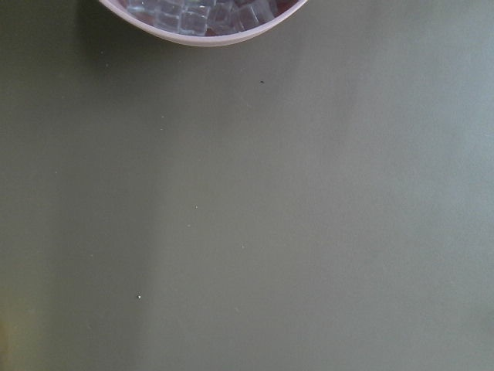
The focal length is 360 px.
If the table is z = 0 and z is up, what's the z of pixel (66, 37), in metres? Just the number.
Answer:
0.000
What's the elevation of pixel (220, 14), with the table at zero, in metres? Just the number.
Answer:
0.054
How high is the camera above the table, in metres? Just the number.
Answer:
0.342
